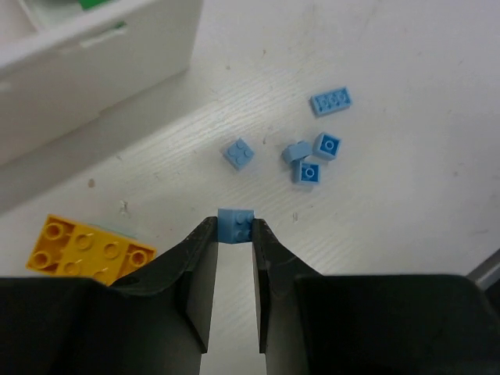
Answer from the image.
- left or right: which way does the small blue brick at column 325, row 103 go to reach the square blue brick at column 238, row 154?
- left
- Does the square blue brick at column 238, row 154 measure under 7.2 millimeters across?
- no
